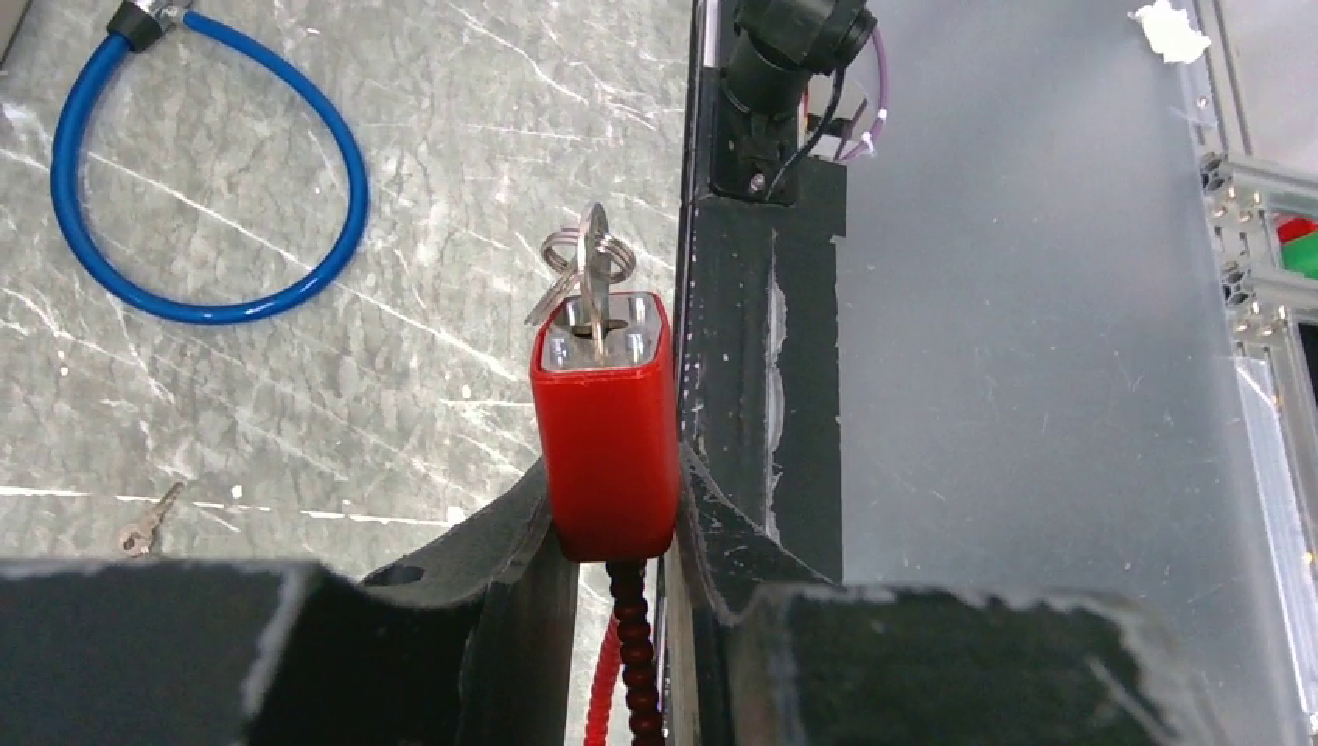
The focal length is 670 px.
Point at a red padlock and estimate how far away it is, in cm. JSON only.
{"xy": [602, 376], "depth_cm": 8.4}
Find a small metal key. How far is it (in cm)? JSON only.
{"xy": [139, 532], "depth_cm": 37.3}
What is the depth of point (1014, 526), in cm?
49.5
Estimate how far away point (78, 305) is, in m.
0.40
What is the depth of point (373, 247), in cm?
44.7
